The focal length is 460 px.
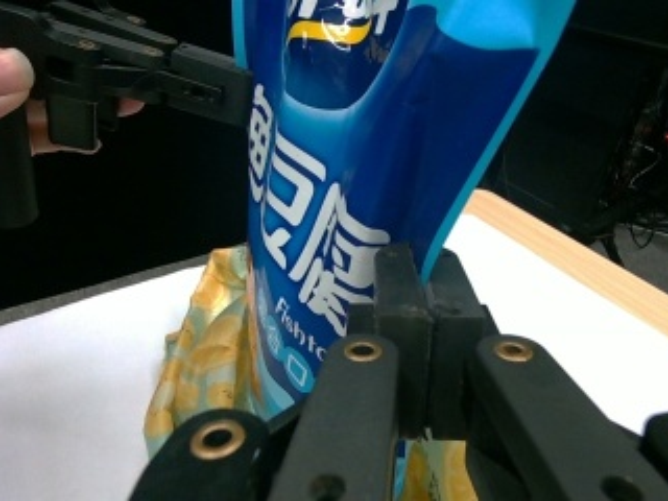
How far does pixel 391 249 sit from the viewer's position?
0.104 metres

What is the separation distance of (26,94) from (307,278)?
11.8 cm

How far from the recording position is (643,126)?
5.167 ft

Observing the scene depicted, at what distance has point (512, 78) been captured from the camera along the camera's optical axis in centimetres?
7.4

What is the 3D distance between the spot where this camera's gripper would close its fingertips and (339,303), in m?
0.029

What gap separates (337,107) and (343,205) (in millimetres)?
24

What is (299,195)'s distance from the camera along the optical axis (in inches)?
5.49

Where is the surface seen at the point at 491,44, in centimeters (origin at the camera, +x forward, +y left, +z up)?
(7.4, -2.7, 3.5)

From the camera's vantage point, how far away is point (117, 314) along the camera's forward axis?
40.1 cm

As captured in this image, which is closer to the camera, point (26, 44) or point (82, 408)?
point (26, 44)

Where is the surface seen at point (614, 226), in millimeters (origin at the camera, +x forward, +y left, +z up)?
(1644, -1075, 93)

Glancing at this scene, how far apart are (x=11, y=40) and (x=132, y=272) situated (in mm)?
1156

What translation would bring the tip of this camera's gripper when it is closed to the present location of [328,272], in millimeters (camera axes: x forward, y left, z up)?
(23, 20, 0)

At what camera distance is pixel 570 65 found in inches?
52.28

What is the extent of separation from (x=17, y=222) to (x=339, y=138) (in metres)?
0.188

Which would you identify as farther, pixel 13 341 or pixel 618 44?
pixel 618 44

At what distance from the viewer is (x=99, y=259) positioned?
117.4cm

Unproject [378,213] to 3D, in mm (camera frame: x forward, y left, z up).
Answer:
(107, -11, 9)

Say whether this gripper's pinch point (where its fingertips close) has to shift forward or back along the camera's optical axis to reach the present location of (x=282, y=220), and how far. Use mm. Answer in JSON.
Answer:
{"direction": "forward", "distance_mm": 42}

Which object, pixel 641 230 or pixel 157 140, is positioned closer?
pixel 157 140

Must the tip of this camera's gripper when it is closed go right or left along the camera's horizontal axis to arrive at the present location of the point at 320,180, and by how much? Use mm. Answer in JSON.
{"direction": "left", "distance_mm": 22}

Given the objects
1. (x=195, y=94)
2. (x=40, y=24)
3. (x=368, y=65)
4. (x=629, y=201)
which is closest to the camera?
(x=368, y=65)

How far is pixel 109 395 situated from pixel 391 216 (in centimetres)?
30.7

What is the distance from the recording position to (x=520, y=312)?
15.80 inches

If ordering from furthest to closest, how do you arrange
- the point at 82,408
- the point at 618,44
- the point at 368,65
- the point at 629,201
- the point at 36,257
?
the point at 629,201, the point at 36,257, the point at 618,44, the point at 82,408, the point at 368,65

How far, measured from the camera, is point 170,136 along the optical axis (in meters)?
1.090

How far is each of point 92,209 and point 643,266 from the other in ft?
5.602
